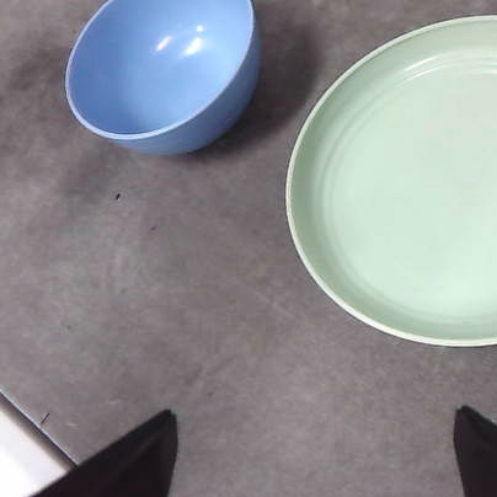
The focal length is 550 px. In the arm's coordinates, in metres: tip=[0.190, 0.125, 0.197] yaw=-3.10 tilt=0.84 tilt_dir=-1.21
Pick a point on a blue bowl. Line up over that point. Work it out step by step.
Blue bowl: pixel (161, 76)
Going straight down, the gripper lands at: (430, 490)
Offset right in the picture ≈ -0.173 m
Offset up in the picture ≈ 0.292 m
Picture right, in the arm's axes = (cos(yaw), sin(yaw)) = (cos(-3.10), sin(-3.10)) = (-0.999, -0.042)
Picture up, in the arm's axes = (-sin(yaw), cos(yaw)) = (0.042, -0.999)
Move = offset right × picture right + offset up × picture up = -0.173 × (-0.999, -0.042) + 0.292 × (0.042, -0.999) = (0.185, -0.284) m
Goal = tip + move = (0.190, 0.125) + (0.185, -0.284) = (0.375, -0.159) m
Length of the move = √(0.185² + (-0.284)²) = 0.339 m
Lined up already (within 0.02 m)? 0.339 ≥ 0.02, so no
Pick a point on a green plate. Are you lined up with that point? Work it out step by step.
Green plate: pixel (481, 172)
Going straight down, the gripper lands at: (430, 490)
Offset right in the picture ≈ 0.043 m
Offset up in the picture ≈ 0.173 m
Picture right, in the arm's axes = (cos(yaw), sin(yaw)) = (cos(-3.10), sin(-3.10)) = (-0.999, -0.042)
Picture up, in the arm's axes = (-sin(yaw), cos(yaw)) = (0.042, -0.999)
Move = offset right × picture right + offset up × picture up = 0.043 × (-0.999, -0.042) + 0.173 × (0.042, -0.999) = (-0.036, -0.175) m
Goal = tip + move = (0.190, 0.125) + (-0.036, -0.175) = (0.154, -0.050) m
Length of the move = √((-0.036)² + (-0.175)²) = 0.179 m
Lined up (within 0.02 m)? 0.179 ≥ 0.02, so no
